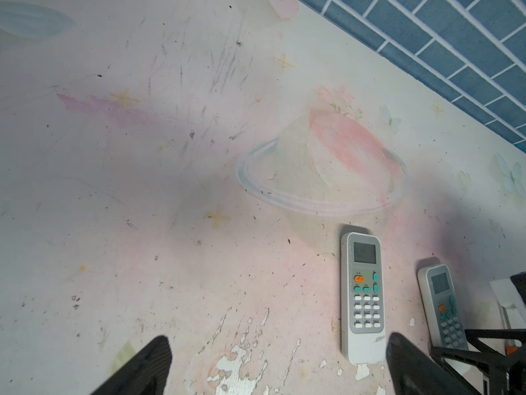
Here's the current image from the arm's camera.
> Advance the TCP 220 mm along its approach direction: would it remain short of the face-up remote near 364,343? (yes/no)
No
> From the wrist camera, does the face-up remote near 364,343 show up left or right of the gripper?
Right
